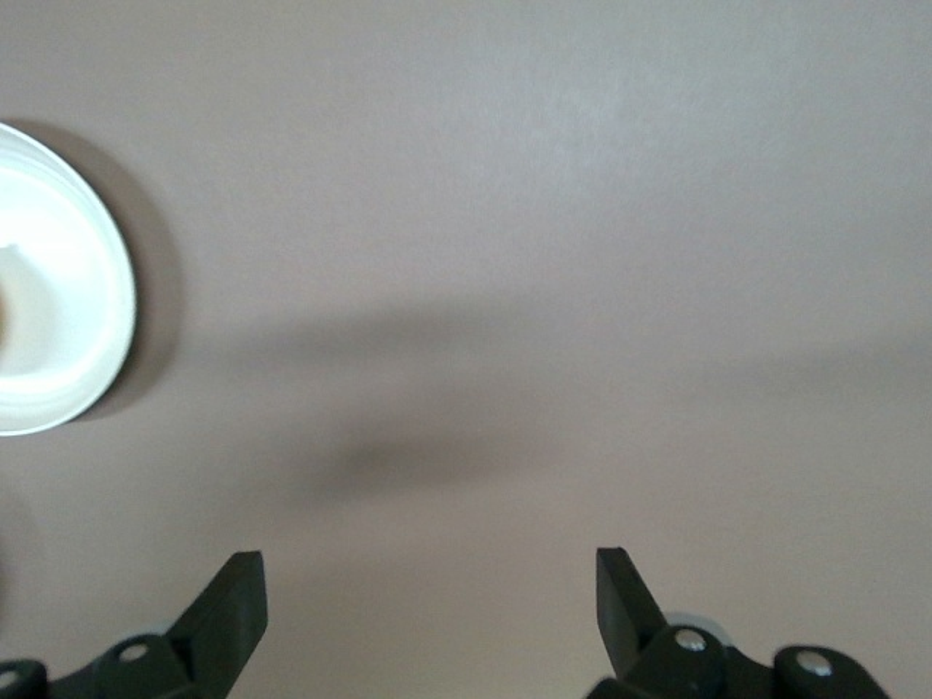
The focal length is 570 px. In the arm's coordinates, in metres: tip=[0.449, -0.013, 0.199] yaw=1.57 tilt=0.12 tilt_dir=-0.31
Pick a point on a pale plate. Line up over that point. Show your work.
Pale plate: pixel (73, 291)
Where the gripper would land: (462, 369)
Gap right in the picture ~ -0.245 m
Gap up in the picture ~ 0.053 m
Picture right, in the arm's axes = (cos(yaw), sin(yaw)) = (cos(1.57), sin(1.57)) = (0.001, 1.000)
Picture up, in the arm's axes = (-sin(yaw), cos(yaw)) = (-1.000, 0.001)
Move = gap right * picture right + gap up * picture up = -0.245 * (0.001, 1.000) + 0.053 * (-1.000, 0.001) = (-0.053, -0.245) m
New position = tip + move = (0.449, -0.013) + (-0.053, -0.245) = (0.396, -0.258) m
Length of the move = sqrt((-0.053)**2 + (-0.245)**2) = 0.251 m
Lined up before moving (within 0.02 m)? 0.251 >= 0.02, so no
